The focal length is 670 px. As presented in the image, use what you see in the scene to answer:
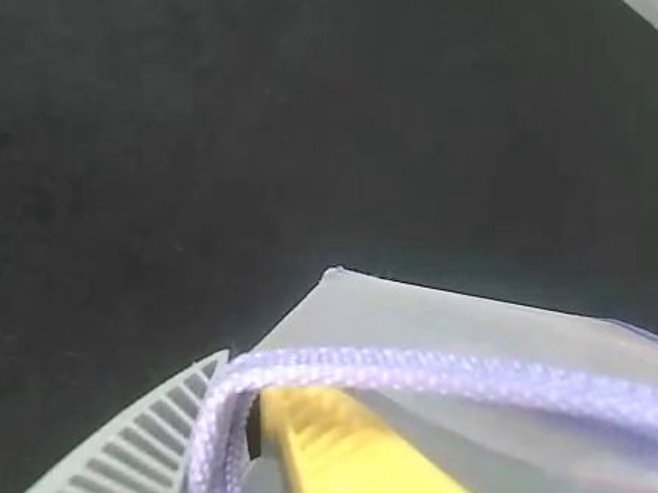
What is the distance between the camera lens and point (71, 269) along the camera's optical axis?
264 millimetres

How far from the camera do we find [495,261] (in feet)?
1.02

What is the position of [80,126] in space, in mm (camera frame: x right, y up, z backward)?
(-100, 48, -269)

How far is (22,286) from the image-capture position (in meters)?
0.26

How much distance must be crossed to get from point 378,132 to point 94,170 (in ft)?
0.40

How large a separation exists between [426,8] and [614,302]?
165 millimetres

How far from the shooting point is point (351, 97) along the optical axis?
300 millimetres

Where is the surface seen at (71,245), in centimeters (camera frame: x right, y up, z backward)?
(-10.3, 0.0, -26.5)

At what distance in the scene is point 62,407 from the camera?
0.853 feet

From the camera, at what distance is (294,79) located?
0.29 meters

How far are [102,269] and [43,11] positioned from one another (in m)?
0.11

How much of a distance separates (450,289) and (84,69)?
0.18 m

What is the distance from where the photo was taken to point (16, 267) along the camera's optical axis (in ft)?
0.85

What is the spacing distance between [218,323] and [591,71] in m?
0.22

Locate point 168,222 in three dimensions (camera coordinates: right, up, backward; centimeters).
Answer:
(-6.7, 1.0, -27.5)

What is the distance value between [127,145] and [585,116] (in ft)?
0.70

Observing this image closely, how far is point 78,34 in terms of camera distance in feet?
0.89

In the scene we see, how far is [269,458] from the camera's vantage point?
0.11m
